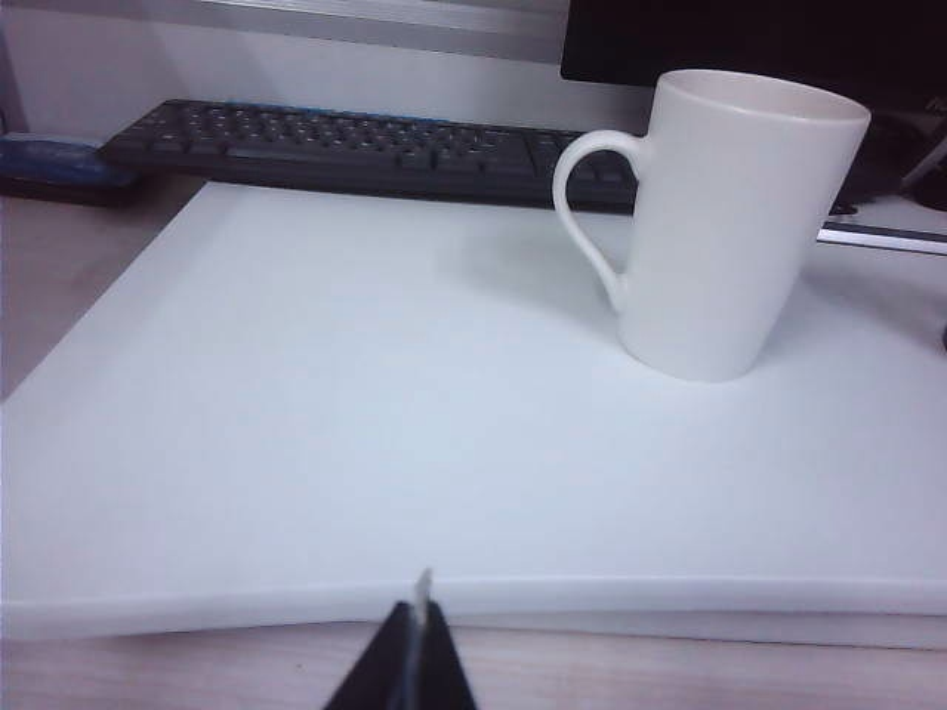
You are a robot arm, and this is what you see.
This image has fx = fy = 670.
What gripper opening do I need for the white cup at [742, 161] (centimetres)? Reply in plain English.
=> The width across the white cup at [742, 161] works out to 10.8cm.
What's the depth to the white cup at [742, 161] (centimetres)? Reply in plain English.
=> Seen from the camera, the white cup at [742, 161] lies at a depth of 24.2cm.
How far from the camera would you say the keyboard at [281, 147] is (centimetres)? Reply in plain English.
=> The distance between the lens and the keyboard at [281, 147] is 46.3cm.
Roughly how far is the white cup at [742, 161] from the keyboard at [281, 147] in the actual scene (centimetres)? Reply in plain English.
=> Taking depth into account, the white cup at [742, 161] and the keyboard at [281, 147] are 32.9cm apart.
